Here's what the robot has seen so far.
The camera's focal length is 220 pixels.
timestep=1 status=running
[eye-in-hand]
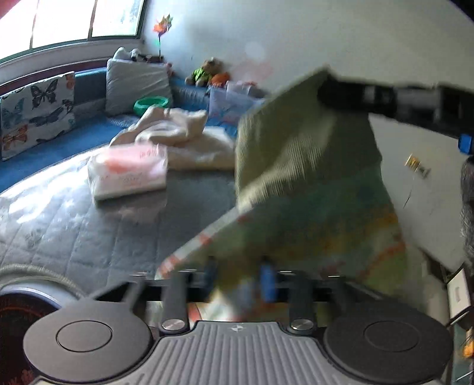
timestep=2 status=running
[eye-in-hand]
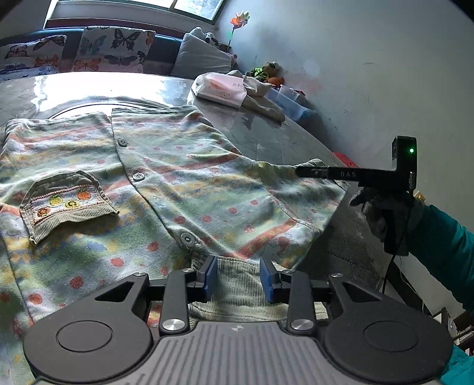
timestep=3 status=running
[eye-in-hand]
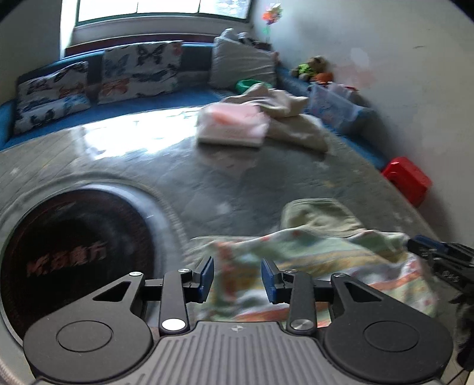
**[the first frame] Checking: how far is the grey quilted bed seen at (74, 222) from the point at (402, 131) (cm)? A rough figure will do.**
A straight line from the grey quilted bed seen at (74, 222) to the point at (402, 131) would be 167 cm long.

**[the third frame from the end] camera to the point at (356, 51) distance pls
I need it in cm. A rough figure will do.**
Seen from the camera, the point at (356, 51) lies at a depth of 102 cm.

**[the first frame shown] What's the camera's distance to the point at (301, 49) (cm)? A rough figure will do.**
The scene depth at the point at (301, 49) is 123 cm.

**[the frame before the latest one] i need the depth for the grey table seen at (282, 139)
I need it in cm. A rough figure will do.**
The grey table seen at (282, 139) lies at roughly 50 cm from the camera.

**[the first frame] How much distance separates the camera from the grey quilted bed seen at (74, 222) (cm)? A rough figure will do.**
From where the picture was taken, the grey quilted bed seen at (74, 222) is about 24 cm away.

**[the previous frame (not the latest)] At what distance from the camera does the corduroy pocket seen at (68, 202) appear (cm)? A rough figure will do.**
The corduroy pocket seen at (68, 202) appears at a camera distance of 15 cm.

